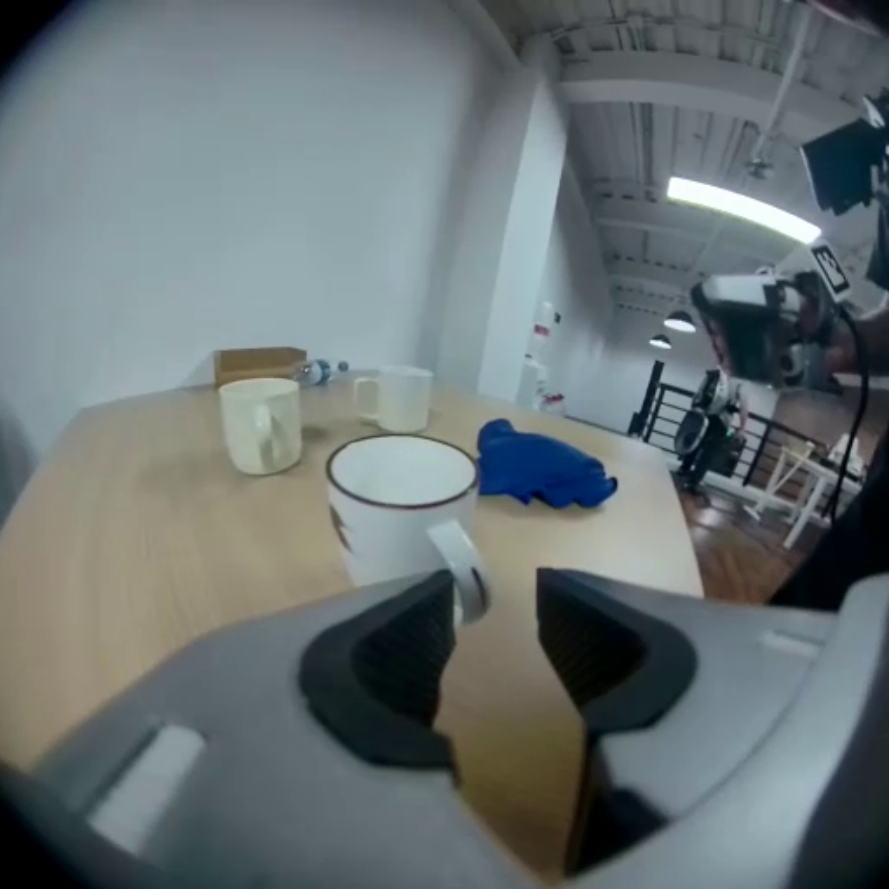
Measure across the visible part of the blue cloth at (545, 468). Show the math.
True size ≈ 6.9 cm
Endpoints: (539, 497), (552, 437)
Size in the image = √((552 - 539)² + (497 - 437)²) = 61 px
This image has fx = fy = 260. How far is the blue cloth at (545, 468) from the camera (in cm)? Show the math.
Depth = focal length · true size / size in the image = 260 · 6.9 / 61 = 29.4 cm
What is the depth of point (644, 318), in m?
3.997
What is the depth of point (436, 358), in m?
1.223
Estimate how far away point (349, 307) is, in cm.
76.6
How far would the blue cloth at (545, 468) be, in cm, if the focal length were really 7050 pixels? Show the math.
Depth = focal length · true size / size in the image = 7050 · 6.9 / 61 = 797.5 cm
